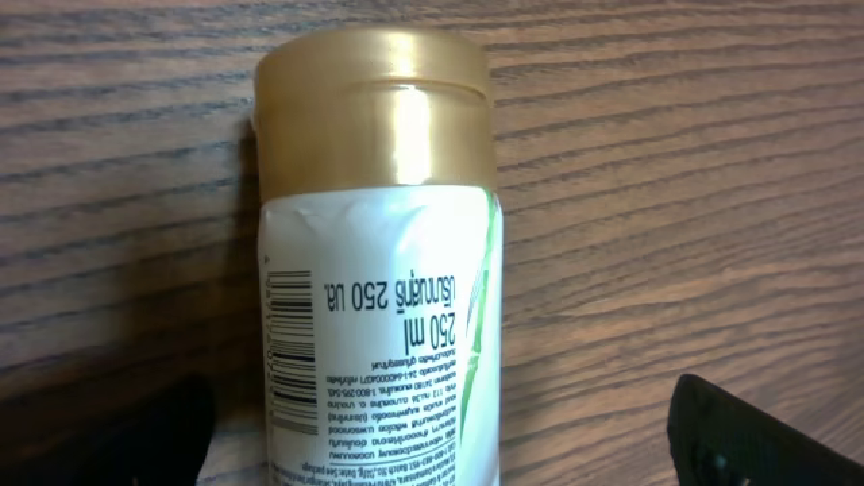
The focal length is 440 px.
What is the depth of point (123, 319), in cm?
9.2
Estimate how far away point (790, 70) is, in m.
0.20
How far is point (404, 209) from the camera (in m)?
0.07
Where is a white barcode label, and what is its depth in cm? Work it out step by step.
Pixel: (292, 389)
Edge pixels: (288, 271), (293, 429)
Apparent span = √((293 − 288)² + (429 − 271)²) = 158 px
Physical span ≈ 2.6 cm
Depth = focal length × physical span / apparent span = 440 × 2.6 / 158 = 7.2 cm
